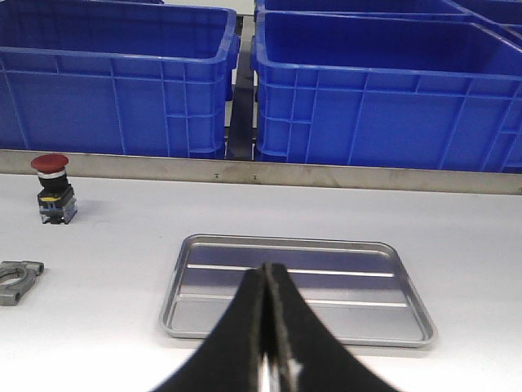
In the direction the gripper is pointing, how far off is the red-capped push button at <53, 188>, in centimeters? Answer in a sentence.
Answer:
The axial distance from the jaws to the red-capped push button at <53, 188> is 31.9 cm.
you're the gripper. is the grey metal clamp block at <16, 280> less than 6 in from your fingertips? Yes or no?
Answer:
no
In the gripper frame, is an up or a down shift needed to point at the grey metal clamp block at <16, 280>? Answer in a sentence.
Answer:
In the gripper frame, the vertical direction toward the grey metal clamp block at <16, 280> is down.
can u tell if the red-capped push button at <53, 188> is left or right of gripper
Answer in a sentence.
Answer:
Horizontally, the red-capped push button at <53, 188> is offset from the gripper to the left.
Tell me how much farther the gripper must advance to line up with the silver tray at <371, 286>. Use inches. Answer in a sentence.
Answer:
The approach depth from the fingertips to the silver tray at <371, 286> is about 9.0 in.
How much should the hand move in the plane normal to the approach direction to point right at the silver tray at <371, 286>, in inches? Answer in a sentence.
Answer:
Aligning the claw with the silver tray at <371, 286> in the tool frame takes 4.2 in right and 6.0 in down.
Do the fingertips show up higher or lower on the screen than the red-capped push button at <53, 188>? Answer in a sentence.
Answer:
In the 2D image, the fingertips appear lower than the red-capped push button at <53, 188>.
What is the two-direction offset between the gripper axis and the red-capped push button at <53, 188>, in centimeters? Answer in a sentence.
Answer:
The in-plane displacement from the gripper axis to the red-capped push button at <53, 188> amounts to 22.8 cm left and 8.5 cm down.
